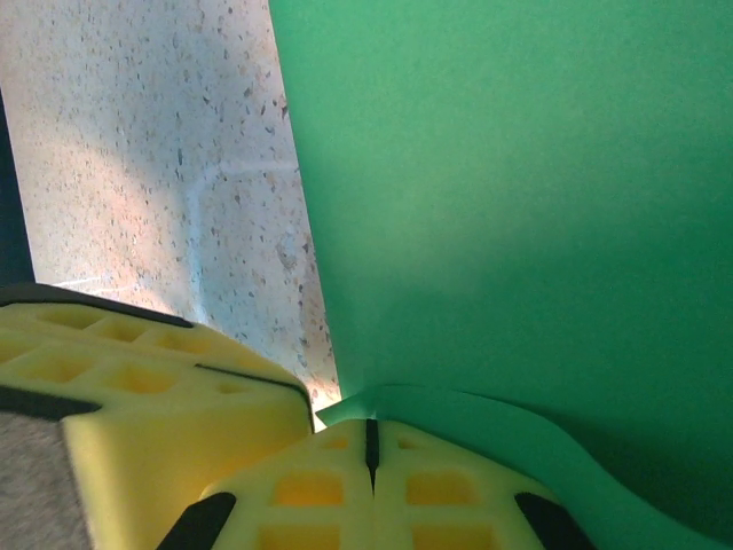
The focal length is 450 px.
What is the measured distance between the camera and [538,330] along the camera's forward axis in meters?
0.062

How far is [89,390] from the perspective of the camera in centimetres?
6.5

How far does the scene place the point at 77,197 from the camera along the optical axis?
262mm

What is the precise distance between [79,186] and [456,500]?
0.270 meters

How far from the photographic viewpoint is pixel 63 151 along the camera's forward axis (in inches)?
10.46

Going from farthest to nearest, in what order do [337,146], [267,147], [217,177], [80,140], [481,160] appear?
[80,140]
[217,177]
[267,147]
[337,146]
[481,160]

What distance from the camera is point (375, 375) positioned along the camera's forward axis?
3.55 inches

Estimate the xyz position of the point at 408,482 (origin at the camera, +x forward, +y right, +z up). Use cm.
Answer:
(6.8, 0.6, -3.1)

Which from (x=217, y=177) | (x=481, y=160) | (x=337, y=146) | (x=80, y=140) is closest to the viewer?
(x=481, y=160)

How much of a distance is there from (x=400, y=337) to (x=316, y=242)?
0.097ft

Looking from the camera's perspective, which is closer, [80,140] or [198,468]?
[198,468]

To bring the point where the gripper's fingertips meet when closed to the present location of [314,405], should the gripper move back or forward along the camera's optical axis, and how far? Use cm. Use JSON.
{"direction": "forward", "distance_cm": 2.0}

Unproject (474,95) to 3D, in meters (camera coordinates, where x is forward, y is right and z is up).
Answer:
(0.062, 0.015, 0.026)

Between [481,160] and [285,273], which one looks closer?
[481,160]

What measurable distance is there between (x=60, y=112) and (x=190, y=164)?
17.8 centimetres

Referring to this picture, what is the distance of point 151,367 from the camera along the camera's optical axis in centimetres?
7.7

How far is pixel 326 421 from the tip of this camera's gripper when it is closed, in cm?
1.6

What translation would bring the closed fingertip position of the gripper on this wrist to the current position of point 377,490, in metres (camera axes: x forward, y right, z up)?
(-0.030, 0.000, 0.005)

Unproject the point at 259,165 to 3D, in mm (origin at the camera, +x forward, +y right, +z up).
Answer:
(112, -27, 29)

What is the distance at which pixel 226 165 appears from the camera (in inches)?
4.89

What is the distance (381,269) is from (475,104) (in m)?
0.033

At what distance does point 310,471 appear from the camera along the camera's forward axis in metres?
0.070

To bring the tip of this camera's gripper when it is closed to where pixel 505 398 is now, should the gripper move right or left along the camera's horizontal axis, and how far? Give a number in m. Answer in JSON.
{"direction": "right", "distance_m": 0.020}

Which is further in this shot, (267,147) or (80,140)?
(80,140)

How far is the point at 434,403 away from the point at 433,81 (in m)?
0.053

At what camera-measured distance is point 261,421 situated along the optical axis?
0.077m

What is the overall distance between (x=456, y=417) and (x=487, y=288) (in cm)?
2.4
